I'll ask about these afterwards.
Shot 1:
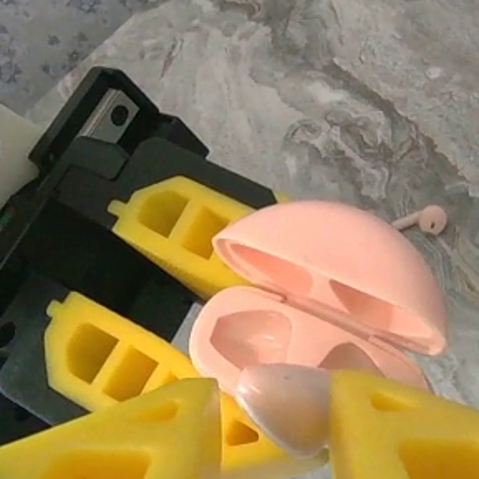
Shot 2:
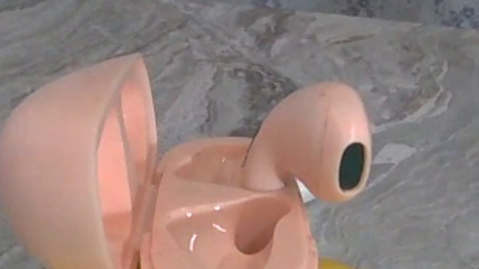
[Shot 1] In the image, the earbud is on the right.
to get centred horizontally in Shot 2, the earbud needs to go left.
